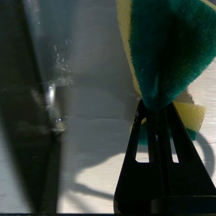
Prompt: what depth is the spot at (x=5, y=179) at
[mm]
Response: Approximately 199 millimeters.

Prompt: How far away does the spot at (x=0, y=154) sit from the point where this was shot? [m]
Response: Approximately 0.194 meters.

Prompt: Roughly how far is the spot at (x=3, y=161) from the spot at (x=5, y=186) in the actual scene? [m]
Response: Approximately 0.026 meters.

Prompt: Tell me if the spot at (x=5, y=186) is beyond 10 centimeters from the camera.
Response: Yes.

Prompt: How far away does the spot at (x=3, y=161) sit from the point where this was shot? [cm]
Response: Approximately 19.6 centimeters.

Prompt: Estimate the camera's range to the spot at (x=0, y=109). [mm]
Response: Approximately 189 millimeters.

